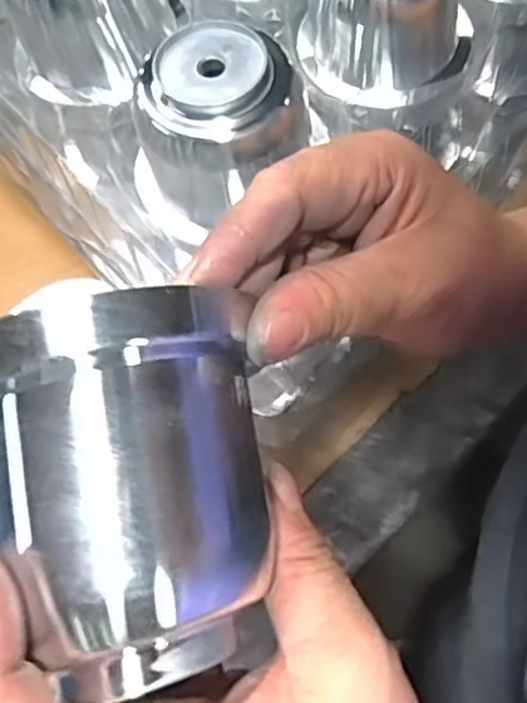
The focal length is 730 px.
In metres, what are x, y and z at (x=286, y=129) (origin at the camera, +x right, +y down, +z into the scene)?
(0.010, -0.095, 0.299)

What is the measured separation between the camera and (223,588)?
195mm

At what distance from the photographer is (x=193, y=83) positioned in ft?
0.893

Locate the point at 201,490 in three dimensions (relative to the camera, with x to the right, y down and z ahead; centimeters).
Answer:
(-1.4, 3.2, 20.0)

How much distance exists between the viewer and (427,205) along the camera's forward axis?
20.6cm

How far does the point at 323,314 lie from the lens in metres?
0.200

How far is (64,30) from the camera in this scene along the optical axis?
1.076 ft

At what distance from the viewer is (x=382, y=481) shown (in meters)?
0.509

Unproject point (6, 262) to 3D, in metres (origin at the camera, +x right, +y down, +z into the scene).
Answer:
(-0.194, -0.074, 0.586)

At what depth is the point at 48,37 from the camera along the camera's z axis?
33.0 cm

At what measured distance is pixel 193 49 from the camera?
0.278 meters

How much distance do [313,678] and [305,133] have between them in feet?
0.658

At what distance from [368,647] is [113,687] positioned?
60mm

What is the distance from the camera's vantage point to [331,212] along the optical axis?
0.200 metres

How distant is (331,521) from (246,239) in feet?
1.145

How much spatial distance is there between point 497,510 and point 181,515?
0.231 meters
